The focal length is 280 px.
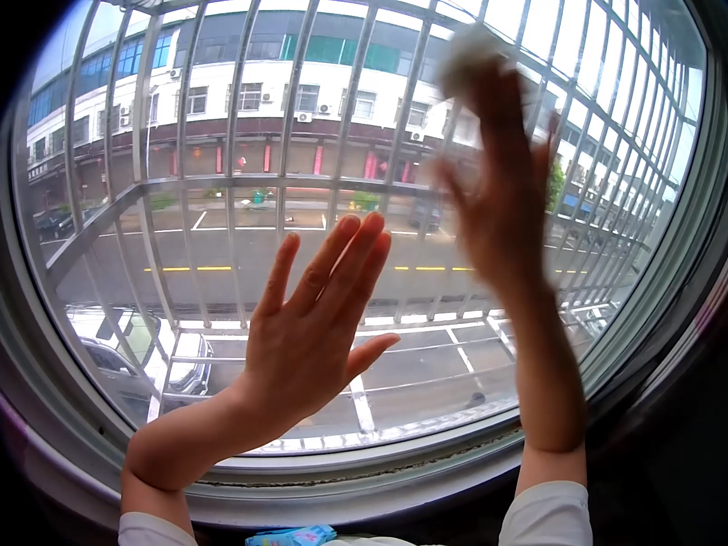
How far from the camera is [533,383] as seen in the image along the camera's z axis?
0.679ft

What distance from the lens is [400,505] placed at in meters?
0.404

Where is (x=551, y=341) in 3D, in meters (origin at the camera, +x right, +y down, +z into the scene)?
(0.147, 0.054, 0.180)

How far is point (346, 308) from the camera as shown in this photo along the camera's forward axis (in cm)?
18.9

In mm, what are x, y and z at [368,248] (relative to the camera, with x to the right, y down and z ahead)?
(3, -16, 186)

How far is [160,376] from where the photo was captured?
1.841 feet

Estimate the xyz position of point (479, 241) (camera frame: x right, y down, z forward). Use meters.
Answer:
(0.071, -0.020, 0.162)

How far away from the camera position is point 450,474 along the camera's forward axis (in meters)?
0.454

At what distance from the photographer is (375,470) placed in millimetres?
436

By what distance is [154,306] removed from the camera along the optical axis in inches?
24.66

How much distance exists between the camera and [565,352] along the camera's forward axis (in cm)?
18.3

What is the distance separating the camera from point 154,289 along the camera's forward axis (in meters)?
0.634
